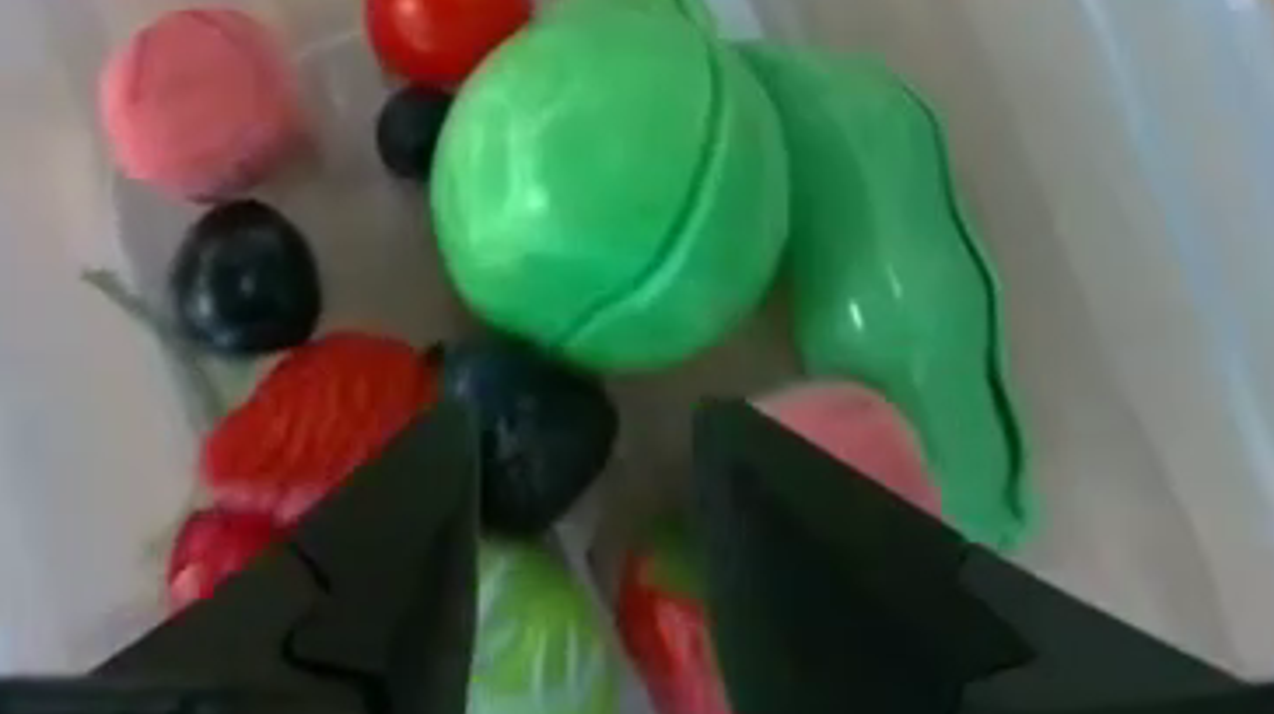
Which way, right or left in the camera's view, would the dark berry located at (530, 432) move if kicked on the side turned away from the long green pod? Right
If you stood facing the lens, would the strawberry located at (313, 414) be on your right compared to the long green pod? Yes
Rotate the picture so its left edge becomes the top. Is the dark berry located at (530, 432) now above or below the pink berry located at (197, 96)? Below
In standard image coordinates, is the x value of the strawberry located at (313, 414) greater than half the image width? No
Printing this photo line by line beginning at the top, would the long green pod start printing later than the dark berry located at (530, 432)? No
